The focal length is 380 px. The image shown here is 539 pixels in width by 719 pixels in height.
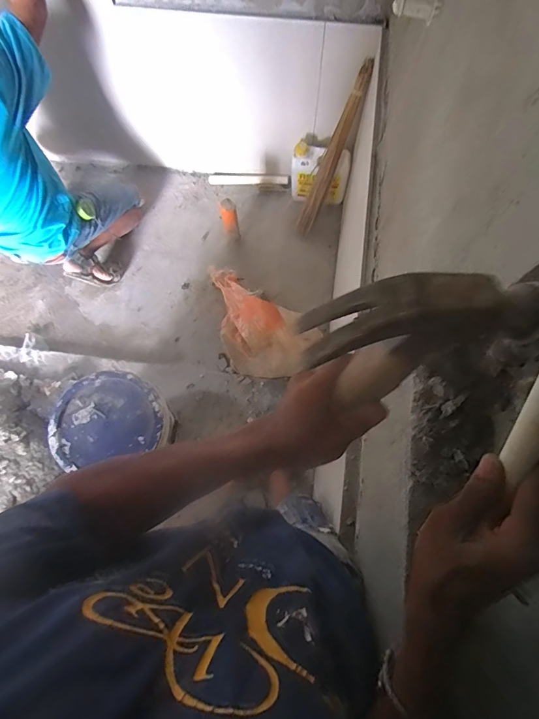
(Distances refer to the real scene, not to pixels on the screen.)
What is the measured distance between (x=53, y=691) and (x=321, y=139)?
1495 mm

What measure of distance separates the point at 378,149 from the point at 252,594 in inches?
35.27

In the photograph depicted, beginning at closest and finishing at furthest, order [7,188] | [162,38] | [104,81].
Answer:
[7,188]
[162,38]
[104,81]

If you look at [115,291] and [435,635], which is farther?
[115,291]

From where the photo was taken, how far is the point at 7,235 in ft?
3.814

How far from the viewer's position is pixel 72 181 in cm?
163.0

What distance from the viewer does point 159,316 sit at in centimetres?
145.4

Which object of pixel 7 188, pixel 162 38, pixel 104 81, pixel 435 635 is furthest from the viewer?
pixel 104 81

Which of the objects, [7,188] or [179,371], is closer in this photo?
[7,188]

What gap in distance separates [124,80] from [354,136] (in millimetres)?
807

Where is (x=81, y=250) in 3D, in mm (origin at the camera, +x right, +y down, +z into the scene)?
(-664, -384, 1334)

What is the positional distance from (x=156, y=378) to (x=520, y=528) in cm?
125.5

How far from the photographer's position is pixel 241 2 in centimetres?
100.6

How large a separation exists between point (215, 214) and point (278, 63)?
55.6 cm

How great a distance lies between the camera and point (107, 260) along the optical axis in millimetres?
1466

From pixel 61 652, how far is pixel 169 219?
155.0 centimetres

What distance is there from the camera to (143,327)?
1.454m

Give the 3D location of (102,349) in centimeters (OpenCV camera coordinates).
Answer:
(-65.5, -4.0, 147.5)

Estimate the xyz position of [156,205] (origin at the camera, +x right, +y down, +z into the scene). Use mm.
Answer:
(-458, -628, 1533)

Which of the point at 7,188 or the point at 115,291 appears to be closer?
the point at 7,188

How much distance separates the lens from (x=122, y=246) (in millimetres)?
1482

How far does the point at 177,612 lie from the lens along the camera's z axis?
25.5 cm

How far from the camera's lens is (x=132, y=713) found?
7.20 inches
